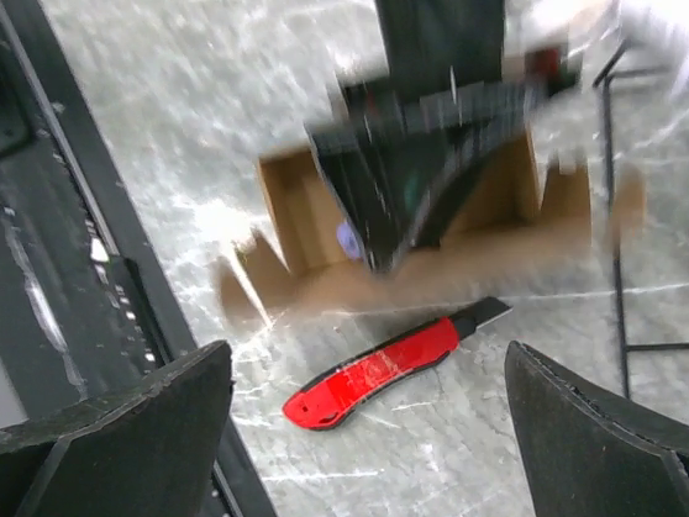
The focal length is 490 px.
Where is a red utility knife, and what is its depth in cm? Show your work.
Pixel: (382, 368)
Edge pixels: (292, 422), (495, 298)
Apparent span = sqrt((495 - 292)^2 + (422 - 298)^2) = 238 px
Real span ≈ 18.1 cm
Distance from the camera = focal length * real span / apparent span = 490 * 18.1 / 238 = 37.3 cm
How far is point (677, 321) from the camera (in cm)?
37.1
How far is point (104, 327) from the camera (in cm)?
39.8
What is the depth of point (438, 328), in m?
0.368
